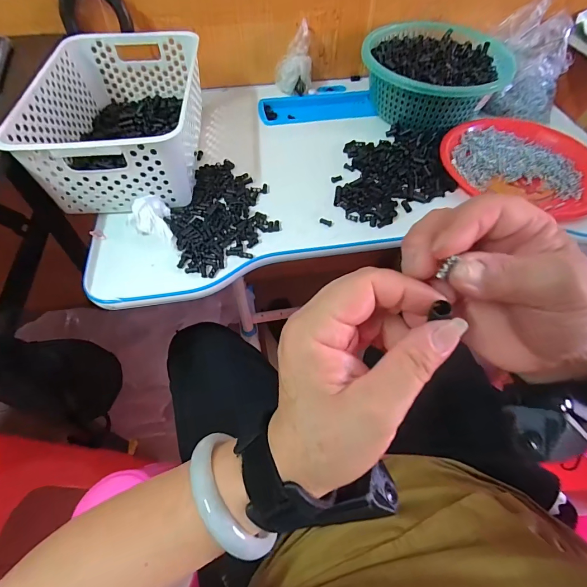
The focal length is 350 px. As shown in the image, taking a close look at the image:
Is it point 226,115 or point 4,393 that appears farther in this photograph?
point 226,115

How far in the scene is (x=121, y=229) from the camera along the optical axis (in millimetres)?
455

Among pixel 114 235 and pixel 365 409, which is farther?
pixel 114 235

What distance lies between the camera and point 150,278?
416 mm

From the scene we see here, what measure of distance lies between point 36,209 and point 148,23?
398 millimetres

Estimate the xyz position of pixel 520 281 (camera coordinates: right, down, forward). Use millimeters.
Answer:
(102, -5, 156)

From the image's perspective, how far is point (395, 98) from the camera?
55.2 cm

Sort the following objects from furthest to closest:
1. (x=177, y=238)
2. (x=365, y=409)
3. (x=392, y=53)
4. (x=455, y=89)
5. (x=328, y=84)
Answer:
1. (x=328, y=84)
2. (x=392, y=53)
3. (x=455, y=89)
4. (x=177, y=238)
5. (x=365, y=409)

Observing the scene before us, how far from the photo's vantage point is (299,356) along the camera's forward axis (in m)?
0.155

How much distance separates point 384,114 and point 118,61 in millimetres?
459

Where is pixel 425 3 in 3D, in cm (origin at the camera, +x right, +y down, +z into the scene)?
(30.6, -67.5, 80.3)

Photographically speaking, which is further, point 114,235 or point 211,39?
point 211,39

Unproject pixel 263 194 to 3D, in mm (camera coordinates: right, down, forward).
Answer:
(-43, -142, 497)

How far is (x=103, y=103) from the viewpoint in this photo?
24.00 inches

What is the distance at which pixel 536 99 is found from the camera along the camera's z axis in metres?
0.609

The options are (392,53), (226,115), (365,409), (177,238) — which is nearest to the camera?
(365,409)

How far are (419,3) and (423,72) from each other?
468mm

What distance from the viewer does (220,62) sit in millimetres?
670

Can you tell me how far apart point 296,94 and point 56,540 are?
0.720m

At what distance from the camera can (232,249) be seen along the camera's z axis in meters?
0.436

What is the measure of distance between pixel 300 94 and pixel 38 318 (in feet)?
2.587

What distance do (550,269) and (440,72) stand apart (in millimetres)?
491

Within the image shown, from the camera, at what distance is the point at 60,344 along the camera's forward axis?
2.368ft
